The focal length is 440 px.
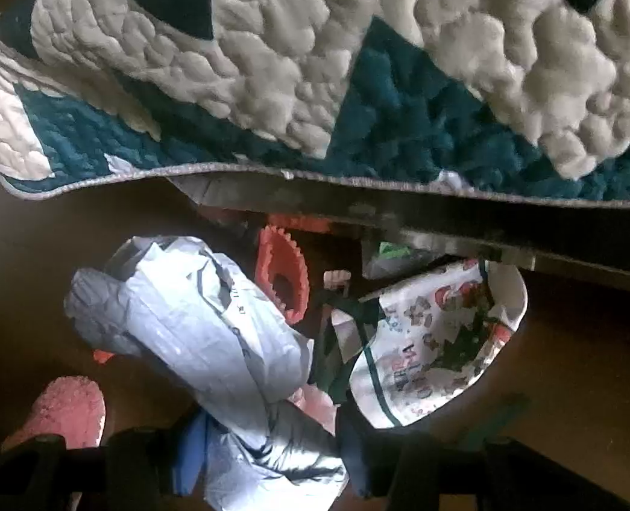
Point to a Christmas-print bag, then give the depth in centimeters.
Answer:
[436,348], 38.8 centimeters

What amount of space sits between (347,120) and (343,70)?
0.035 meters

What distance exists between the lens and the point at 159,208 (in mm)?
639

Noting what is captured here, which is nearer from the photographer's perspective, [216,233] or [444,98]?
[444,98]

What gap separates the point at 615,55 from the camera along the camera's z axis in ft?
0.384

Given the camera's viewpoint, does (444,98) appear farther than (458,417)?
No

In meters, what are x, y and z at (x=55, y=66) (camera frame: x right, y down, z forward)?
(-0.157, -0.124, 0.228)

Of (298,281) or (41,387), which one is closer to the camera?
(298,281)

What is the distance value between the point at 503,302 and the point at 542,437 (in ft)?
0.408

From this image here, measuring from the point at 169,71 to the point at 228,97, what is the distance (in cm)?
3.3

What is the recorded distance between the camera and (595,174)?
0.601 ft

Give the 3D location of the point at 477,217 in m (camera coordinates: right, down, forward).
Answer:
(0.121, -0.030, 0.320)

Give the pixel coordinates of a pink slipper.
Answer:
(68, 414)

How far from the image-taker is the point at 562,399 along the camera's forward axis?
336 mm

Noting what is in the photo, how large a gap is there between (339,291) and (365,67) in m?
0.311

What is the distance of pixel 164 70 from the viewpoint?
20.1 centimetres

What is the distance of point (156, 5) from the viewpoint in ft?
0.529

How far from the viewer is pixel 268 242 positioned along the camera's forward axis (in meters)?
0.429

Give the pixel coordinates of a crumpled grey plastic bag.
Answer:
(219,342)

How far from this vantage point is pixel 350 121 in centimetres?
20.9
